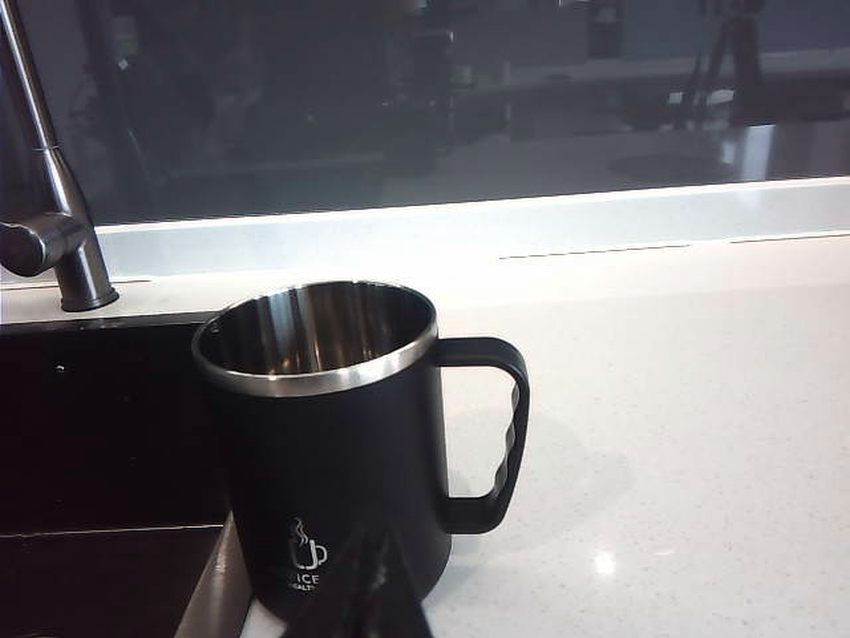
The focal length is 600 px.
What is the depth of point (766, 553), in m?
0.243
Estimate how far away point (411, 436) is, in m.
0.203
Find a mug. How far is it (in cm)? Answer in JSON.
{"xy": [331, 439], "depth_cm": 18.7}
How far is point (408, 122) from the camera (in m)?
0.576
